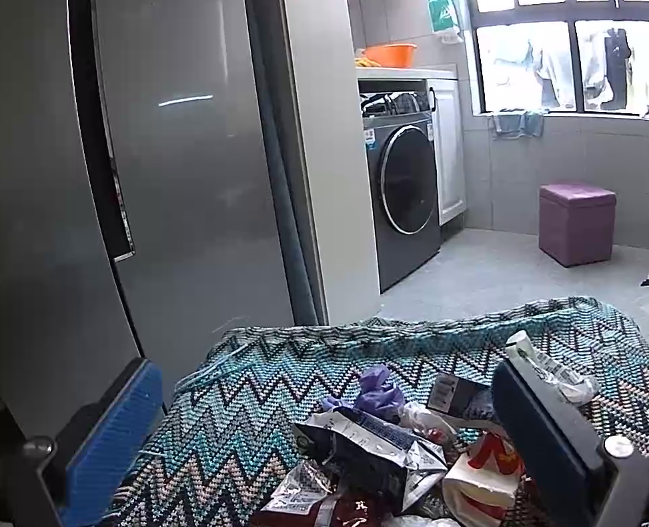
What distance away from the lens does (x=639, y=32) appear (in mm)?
1500

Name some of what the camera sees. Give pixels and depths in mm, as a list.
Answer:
- purple glove (380, 391): 376 mm
- maroon wrapper (320, 511): 255 mm
- tall grey fridge (100, 128): 786 mm
- dark foil bag (373, 454): 277 mm
- zigzag cloth (227, 514): 304 mm

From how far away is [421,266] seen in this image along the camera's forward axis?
1.972 m

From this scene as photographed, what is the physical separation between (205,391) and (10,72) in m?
0.759

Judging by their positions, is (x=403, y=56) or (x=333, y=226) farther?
(x=403, y=56)

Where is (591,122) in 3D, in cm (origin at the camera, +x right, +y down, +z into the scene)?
(138.9, -71.4, 170.9)

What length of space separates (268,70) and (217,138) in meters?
0.281

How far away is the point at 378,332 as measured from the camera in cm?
55.2

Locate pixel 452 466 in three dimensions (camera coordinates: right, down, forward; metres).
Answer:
(0.105, 0.169, 0.298)

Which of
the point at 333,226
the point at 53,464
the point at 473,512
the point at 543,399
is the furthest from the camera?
the point at 333,226

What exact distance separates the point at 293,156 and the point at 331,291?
1.534 ft

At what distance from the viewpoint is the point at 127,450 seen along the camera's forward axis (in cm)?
8.6

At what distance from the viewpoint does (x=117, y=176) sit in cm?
83.7

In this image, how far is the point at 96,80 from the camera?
750 mm

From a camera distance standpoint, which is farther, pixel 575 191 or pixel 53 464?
pixel 575 191

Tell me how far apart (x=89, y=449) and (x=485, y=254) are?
84.17 inches

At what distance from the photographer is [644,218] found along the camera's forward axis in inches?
65.05

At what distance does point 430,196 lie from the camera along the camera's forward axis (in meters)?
1.929
